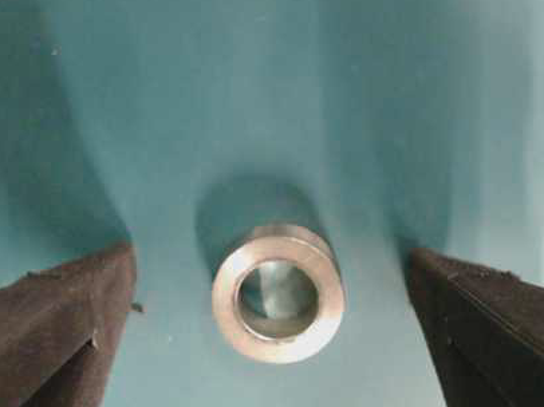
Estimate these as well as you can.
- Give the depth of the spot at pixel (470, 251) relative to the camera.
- Roughly 6.3 inches
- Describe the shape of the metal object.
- It is a short, round ring with a wide hole through the middle.
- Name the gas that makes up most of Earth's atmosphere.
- Nitrogen
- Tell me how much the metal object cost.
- I can't tell what it cost from a photo.
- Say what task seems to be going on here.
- Picking up a small metal ring
